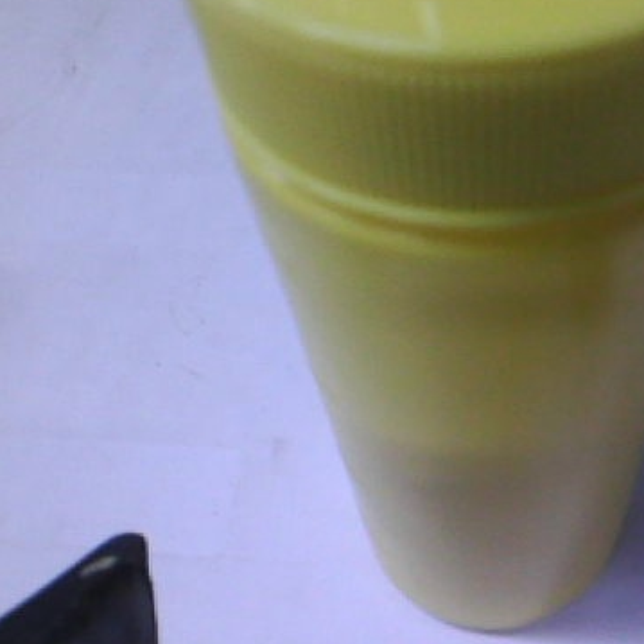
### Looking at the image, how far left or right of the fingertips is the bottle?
0.1 cm right

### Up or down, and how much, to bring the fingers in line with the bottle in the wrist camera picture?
6.0 cm up

